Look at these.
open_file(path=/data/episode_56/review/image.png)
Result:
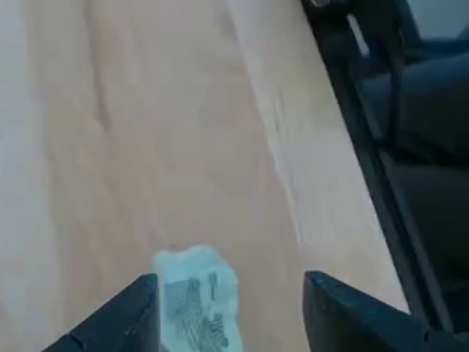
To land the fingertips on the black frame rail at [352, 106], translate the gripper 0.073 meters right, 0.025 meters up and 0.138 meters forward.
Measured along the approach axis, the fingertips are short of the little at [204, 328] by 0.045 meters.
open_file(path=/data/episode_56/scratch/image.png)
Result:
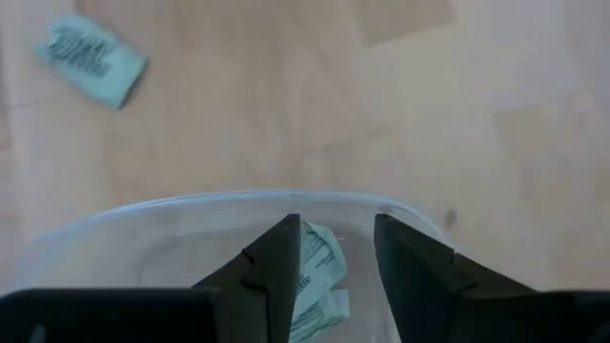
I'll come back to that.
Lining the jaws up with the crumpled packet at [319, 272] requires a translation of 0.005 meters left and 0.022 meters down.
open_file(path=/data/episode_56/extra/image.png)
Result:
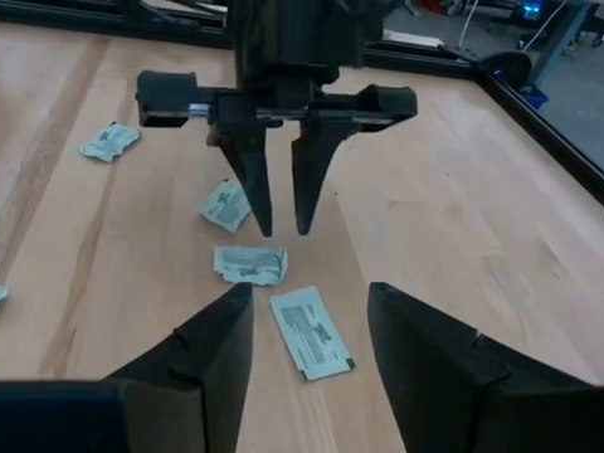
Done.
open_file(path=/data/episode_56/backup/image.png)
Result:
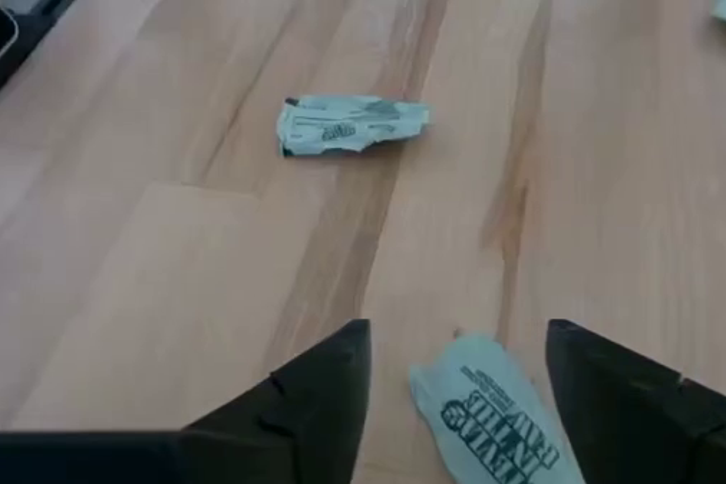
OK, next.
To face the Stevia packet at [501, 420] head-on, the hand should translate 0.013 meters right and 0.029 meters down.
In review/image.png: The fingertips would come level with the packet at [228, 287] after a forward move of 0.058 meters.
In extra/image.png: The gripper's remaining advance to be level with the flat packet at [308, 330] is 0.119 meters.
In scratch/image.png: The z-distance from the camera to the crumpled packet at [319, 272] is 0.120 meters.
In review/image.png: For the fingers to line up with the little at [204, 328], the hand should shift 0.004 meters left.
